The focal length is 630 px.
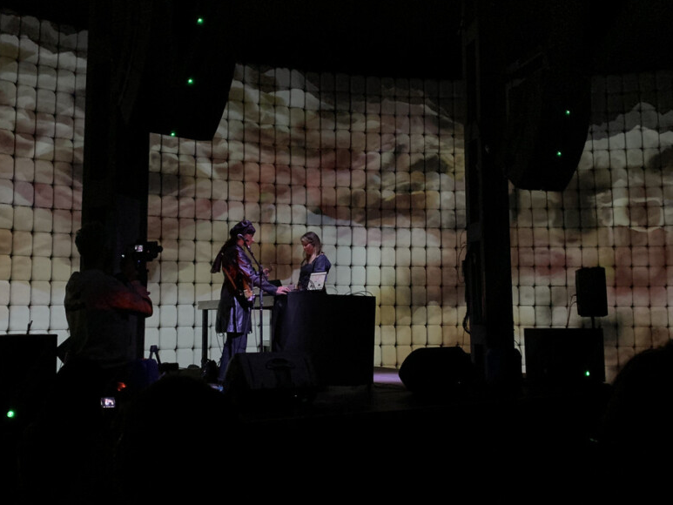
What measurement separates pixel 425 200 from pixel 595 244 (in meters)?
1.84

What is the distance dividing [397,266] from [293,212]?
1215 millimetres

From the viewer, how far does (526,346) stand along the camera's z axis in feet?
11.7

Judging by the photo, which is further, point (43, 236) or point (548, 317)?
point (548, 317)

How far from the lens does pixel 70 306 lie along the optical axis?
8.72ft

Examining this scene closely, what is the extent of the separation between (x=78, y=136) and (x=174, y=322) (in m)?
1.86

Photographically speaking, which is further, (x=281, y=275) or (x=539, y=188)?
(x=281, y=275)

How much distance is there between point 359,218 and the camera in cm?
653

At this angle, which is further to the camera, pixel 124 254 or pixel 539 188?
pixel 539 188

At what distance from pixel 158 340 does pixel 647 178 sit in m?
5.22

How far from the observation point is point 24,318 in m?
5.03

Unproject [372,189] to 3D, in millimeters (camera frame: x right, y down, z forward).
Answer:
(374, -666, 6599)

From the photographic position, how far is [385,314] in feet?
21.1

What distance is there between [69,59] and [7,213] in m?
1.49

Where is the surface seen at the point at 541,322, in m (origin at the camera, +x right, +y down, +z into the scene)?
(2.13, 0.73, 6.60)

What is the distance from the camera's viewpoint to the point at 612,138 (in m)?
6.75

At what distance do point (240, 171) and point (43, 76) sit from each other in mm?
1949

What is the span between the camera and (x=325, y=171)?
21.4 feet

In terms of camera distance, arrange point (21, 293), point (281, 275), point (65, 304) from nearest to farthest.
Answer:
point (65, 304)
point (21, 293)
point (281, 275)

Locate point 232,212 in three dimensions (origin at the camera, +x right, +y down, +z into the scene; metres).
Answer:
(-1.02, -0.40, 6.14)

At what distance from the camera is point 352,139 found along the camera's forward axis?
6.63m

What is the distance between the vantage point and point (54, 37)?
17.7 ft

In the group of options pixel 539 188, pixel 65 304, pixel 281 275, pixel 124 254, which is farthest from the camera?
pixel 281 275
